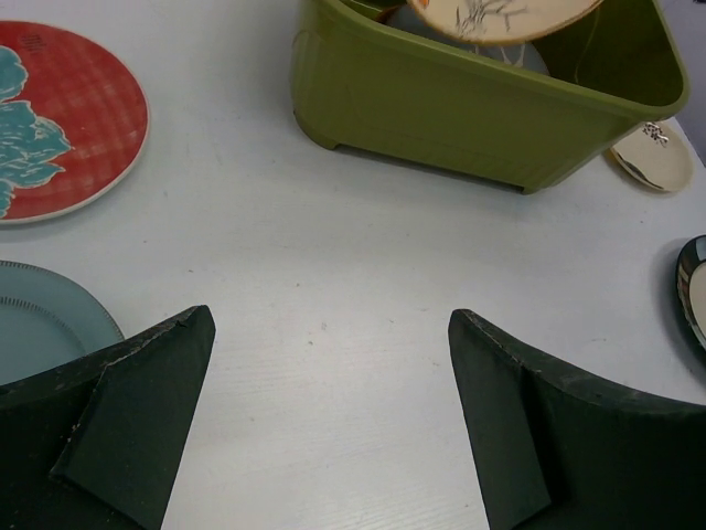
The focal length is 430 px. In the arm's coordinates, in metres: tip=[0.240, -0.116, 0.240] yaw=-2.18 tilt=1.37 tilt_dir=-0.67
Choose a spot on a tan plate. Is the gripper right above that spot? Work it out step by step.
Tan plate: pixel (471, 21)
Where the gripper would land: (254, 416)
Offset right in the image ~ 0.130 m
Offset up in the image ~ 0.301 m
Image right, in the arm's axes = (cos(yaw), sin(yaw)) = (cos(-2.18), sin(-2.18)) = (-0.572, -0.820)
Image up, in the arm's axes = (-sin(yaw), cos(yaw)) = (0.820, -0.572)
Move = offset right * image right + offset up * image up = 0.130 * (-0.572, -0.820) + 0.301 * (0.820, -0.572) = (0.172, -0.279) m
Goal = tip + move = (0.240, -0.116) + (0.172, -0.279) = (0.412, -0.395) m
Length of the move = sqrt(0.172**2 + (-0.279)**2) = 0.328 m
Lined up (within 0.02 m)? 0.328 >= 0.02, so no
